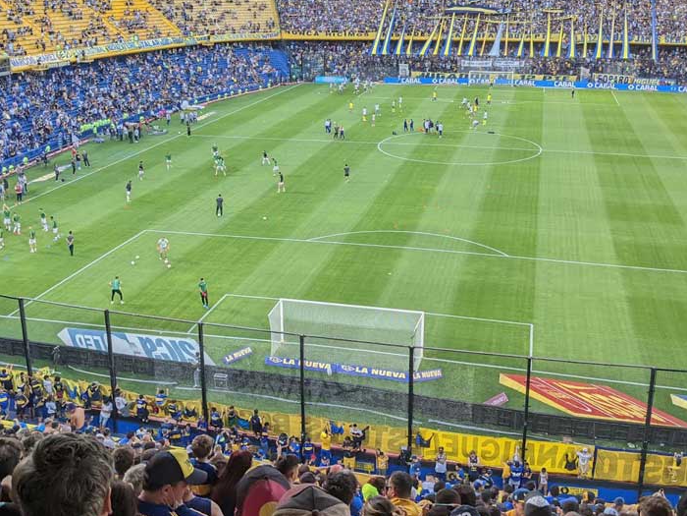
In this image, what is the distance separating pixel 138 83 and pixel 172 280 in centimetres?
3737

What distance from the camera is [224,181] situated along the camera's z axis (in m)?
41.0

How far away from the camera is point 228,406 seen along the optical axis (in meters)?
18.3

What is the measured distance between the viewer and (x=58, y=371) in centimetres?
1916

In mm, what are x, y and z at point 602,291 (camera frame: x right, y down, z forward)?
(9404, 1203, 26835)

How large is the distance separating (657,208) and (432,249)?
12.6 meters

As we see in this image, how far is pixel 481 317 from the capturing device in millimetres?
24934

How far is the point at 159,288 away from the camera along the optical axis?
27.6 meters

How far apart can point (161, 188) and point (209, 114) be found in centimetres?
2099

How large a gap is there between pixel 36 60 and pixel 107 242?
26549mm

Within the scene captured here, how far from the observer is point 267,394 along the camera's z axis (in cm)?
1820

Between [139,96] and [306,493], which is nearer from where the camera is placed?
[306,493]

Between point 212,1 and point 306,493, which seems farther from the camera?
point 212,1

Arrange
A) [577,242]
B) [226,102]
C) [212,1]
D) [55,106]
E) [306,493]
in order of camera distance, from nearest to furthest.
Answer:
[306,493], [577,242], [55,106], [226,102], [212,1]

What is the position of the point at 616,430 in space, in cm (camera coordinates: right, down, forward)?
(599, 377, 1635)

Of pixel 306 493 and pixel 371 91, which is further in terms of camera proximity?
pixel 371 91

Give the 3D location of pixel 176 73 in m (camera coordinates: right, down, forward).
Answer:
(-15.01, -16.56, 65.82)

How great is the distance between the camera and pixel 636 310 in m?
25.4

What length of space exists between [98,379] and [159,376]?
57.6 inches

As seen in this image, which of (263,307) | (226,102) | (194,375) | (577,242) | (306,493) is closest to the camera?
(306,493)

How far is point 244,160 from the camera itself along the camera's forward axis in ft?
148

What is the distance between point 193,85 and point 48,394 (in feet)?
169

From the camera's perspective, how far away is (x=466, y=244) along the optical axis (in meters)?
31.4
